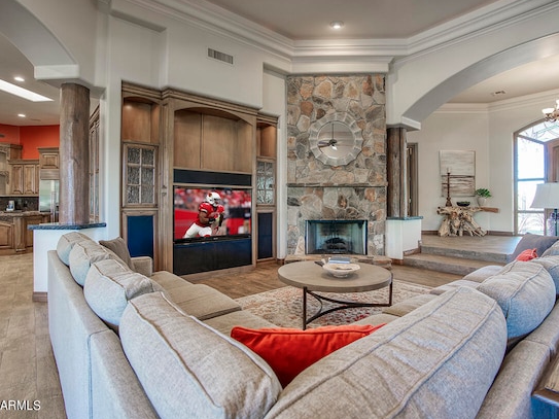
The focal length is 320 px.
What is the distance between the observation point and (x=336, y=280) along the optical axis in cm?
276

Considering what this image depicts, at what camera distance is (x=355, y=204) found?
5374 mm

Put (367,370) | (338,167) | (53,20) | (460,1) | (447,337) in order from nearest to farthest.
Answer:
(367,370) → (447,337) → (53,20) → (460,1) → (338,167)

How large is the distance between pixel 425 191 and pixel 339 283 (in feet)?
20.7

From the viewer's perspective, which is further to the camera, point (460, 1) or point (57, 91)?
point (57, 91)

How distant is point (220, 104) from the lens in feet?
15.2

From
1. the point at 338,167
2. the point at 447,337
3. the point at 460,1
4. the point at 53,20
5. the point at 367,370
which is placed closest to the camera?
the point at 367,370

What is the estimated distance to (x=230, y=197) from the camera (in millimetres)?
4862

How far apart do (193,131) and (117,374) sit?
4.34 meters

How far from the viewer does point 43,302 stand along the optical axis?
3.65 meters

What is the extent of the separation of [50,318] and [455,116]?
8.73 meters

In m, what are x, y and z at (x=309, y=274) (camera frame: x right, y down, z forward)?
(0.28, 0.60, 2.96)

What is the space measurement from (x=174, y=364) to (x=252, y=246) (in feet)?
14.6

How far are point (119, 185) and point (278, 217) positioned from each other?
7.92 ft

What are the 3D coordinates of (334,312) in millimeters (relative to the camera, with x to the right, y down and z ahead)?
(541, 1012, 3142)

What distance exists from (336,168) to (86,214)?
3.61m

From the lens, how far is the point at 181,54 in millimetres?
4223

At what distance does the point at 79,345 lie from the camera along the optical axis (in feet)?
3.60

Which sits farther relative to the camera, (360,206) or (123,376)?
(360,206)

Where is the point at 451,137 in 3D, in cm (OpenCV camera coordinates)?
(434, -182, 785)

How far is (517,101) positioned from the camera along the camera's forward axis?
23.7ft

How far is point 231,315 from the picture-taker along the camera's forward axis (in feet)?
6.45

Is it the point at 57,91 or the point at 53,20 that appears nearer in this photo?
the point at 53,20
